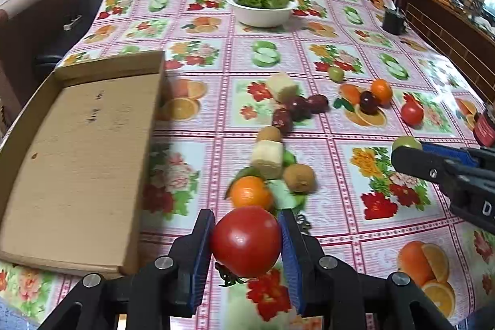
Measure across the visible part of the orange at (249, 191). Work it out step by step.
True size ~ 3.3 cm
Edge pixels: (230, 190), (272, 194)
Size in the image = sqrt((272 - 230)**2 + (194 - 190)**2) = 42 px
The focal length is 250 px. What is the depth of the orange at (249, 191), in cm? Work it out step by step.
Depth = focal length * true size / size in the image = 250 * 3.3 / 42 = 19.6 cm
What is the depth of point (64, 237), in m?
0.17
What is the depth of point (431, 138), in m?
0.27
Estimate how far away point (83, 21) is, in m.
1.20
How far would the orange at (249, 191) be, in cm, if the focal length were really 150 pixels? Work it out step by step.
Depth = focal length * true size / size in the image = 150 * 3.3 / 42 = 11.8 cm
